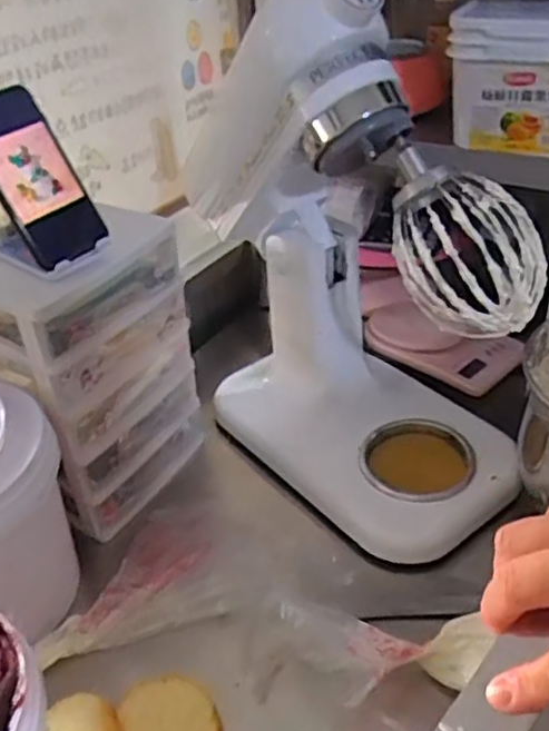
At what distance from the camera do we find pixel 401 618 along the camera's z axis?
2.281 feet

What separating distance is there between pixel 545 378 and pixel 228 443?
390 millimetres

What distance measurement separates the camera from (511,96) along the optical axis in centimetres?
75.7

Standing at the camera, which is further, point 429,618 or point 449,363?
point 449,363

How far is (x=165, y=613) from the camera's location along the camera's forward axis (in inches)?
27.79

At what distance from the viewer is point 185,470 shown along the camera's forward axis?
2.909ft

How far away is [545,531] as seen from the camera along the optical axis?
12.07 inches

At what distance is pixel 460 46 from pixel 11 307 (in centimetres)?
54.0

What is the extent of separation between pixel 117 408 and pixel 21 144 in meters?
0.277

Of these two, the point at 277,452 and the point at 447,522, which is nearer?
the point at 447,522

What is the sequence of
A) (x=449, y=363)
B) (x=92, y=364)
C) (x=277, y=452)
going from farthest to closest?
1. (x=449, y=363)
2. (x=277, y=452)
3. (x=92, y=364)

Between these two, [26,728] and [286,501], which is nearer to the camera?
[26,728]

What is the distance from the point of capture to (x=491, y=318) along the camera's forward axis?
24.34 inches

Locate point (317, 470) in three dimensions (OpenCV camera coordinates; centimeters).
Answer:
(4.8, 11.5, 79.4)

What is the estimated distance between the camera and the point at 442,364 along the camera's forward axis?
3.032ft

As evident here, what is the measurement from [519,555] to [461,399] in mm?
588

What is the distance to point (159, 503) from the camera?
2.754 ft

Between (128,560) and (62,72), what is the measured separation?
21.31 inches

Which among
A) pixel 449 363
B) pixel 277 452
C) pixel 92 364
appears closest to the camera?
pixel 92 364

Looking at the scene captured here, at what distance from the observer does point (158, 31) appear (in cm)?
90.1

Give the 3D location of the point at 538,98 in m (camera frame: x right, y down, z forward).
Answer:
(0.278, -0.282, 0.745)

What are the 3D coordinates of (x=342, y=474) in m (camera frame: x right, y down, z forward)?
(0.074, 0.118, 0.783)

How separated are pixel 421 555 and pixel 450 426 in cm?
16.8
